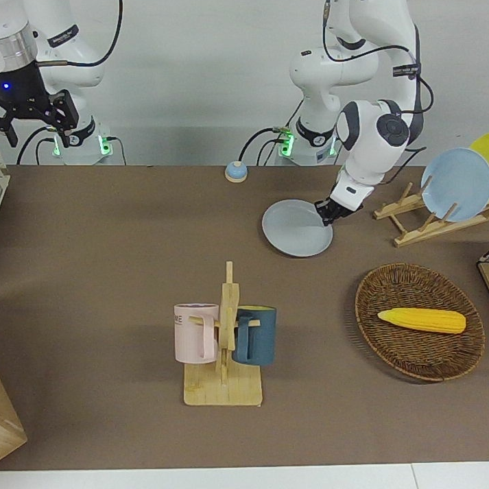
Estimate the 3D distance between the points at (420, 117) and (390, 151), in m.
0.150
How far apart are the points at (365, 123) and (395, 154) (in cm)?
8.9
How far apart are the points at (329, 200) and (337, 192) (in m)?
0.107
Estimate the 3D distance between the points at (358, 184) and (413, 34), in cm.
31.9
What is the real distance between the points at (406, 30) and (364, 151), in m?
0.258
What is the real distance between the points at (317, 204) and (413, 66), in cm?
35.7
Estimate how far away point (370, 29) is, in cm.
85.8
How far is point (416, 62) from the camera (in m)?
0.885
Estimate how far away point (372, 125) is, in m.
0.834
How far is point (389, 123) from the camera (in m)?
0.824
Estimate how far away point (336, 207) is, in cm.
103.8
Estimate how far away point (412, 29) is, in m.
0.859
